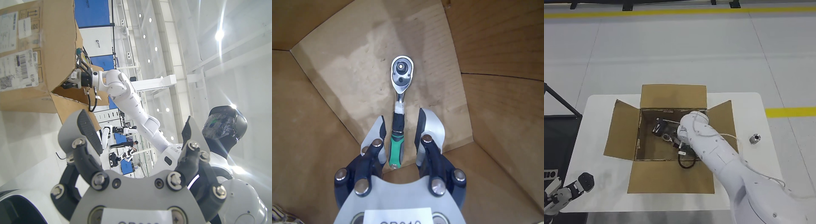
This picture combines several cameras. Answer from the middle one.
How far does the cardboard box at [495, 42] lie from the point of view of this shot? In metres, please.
0.082 metres
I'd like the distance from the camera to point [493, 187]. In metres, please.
0.138 metres
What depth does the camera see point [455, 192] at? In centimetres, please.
6.1 centimetres
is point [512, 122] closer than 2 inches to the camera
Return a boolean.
False
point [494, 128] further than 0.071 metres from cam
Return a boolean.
True
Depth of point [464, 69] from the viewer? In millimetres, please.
141 millimetres
